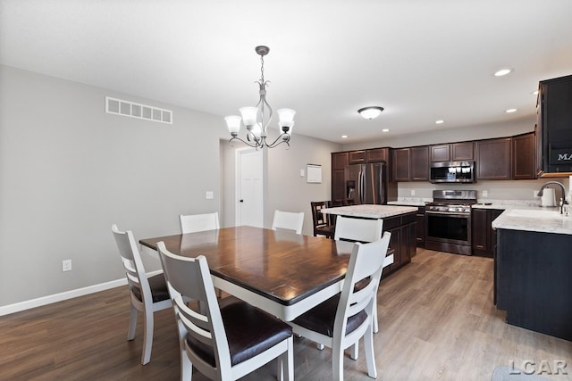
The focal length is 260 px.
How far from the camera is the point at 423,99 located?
11.3 feet

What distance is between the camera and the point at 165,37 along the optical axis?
2.01 m

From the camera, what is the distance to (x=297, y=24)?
1867 millimetres

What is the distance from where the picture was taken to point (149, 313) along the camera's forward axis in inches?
67.9

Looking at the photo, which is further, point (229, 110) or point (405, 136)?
point (405, 136)

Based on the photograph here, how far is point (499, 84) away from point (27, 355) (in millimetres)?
5048

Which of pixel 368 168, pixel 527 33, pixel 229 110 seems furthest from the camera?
pixel 368 168

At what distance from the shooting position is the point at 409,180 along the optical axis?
217 inches

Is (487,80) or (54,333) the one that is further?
(487,80)

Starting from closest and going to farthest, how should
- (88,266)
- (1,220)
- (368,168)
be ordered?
(1,220) < (88,266) < (368,168)

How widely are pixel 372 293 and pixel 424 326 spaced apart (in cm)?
112

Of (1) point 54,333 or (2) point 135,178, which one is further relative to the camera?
(2) point 135,178

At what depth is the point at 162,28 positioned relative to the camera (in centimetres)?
191

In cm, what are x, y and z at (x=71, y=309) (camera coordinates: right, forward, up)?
(-213, 256, -119)

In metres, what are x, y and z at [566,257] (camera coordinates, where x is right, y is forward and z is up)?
(2.17, 1.99, -0.52)

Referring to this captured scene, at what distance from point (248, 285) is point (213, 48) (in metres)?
1.97

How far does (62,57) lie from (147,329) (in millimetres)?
2481

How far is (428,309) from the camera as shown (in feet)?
8.21

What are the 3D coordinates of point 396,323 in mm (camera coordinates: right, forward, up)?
(970, 2254, -1170)

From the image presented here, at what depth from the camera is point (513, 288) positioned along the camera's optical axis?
2205 millimetres

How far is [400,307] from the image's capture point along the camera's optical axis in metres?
2.55

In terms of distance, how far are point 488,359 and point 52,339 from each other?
3.27 metres

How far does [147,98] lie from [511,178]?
5830mm
